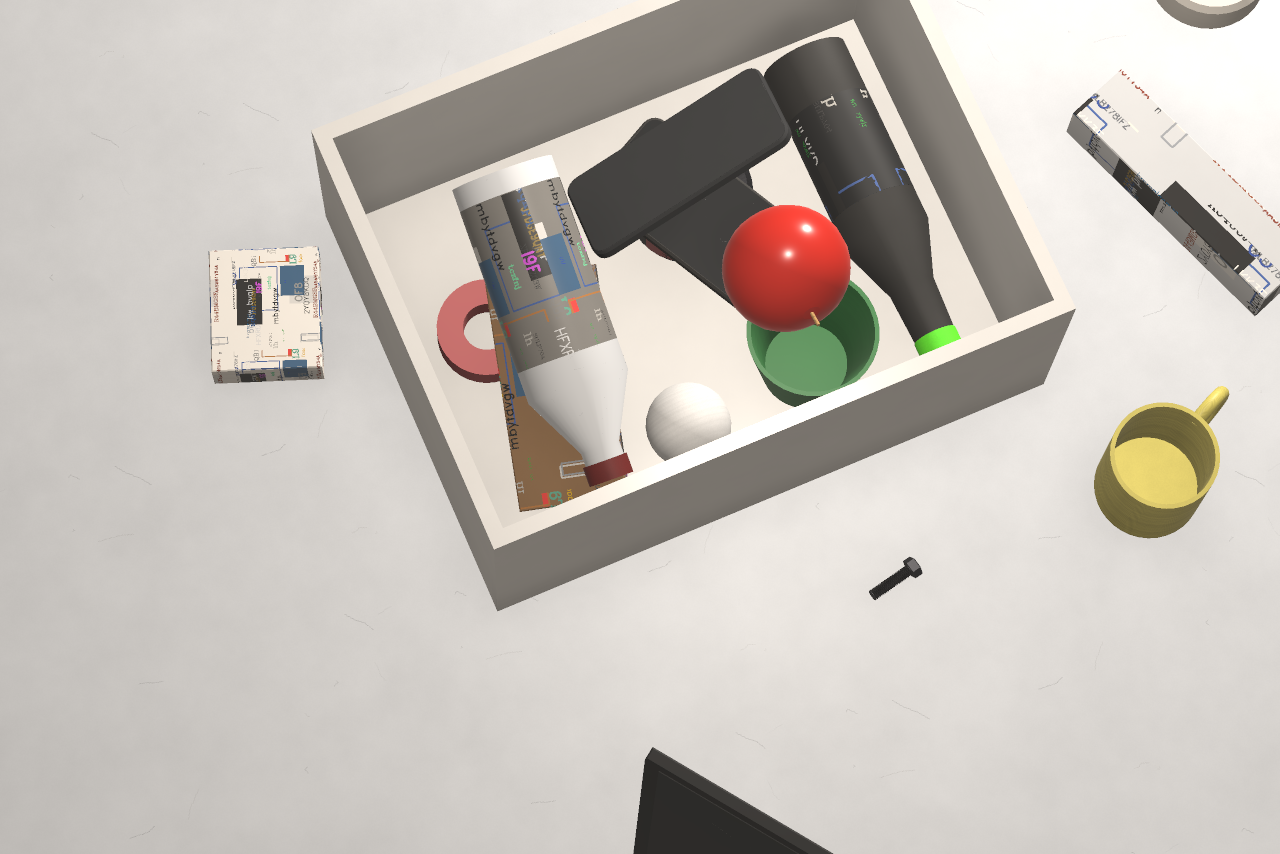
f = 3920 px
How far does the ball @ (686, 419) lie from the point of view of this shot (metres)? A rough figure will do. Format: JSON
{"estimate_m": 2.6}

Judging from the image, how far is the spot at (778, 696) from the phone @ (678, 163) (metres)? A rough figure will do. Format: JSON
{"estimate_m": 0.4}

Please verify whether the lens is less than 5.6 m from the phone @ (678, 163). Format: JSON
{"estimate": true}

